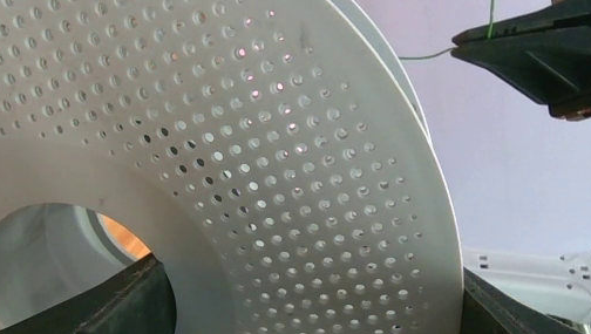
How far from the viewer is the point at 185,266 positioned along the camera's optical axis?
12.4 centimetres

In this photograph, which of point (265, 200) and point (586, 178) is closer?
point (265, 200)

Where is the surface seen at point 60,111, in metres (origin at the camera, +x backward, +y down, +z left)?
(-0.115, -0.012, 0.052)

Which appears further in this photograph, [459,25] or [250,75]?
[459,25]

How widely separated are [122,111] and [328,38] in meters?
0.047

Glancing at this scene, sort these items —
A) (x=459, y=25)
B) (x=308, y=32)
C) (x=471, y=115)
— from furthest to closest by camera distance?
(x=471, y=115), (x=459, y=25), (x=308, y=32)

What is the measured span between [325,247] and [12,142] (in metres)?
0.076

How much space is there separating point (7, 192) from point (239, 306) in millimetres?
63

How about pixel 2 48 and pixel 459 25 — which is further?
pixel 459 25

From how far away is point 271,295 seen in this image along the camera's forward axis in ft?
0.399

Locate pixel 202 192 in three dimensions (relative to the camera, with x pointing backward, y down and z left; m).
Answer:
(-0.116, 0.006, 0.021)

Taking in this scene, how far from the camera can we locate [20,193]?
124 mm

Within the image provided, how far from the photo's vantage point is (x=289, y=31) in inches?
4.10

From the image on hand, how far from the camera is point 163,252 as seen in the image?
0.405 ft

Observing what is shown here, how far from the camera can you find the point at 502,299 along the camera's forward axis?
0.343 feet

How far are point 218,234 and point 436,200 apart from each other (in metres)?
0.050

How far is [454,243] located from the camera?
0.111m

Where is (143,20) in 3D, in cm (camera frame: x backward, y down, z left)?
(-10.7, -3.0, 3.1)

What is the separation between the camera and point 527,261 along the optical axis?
511 mm

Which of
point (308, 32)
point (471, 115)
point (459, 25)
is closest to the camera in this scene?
point (308, 32)

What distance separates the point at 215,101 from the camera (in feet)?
0.358

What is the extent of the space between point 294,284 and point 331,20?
0.060 m
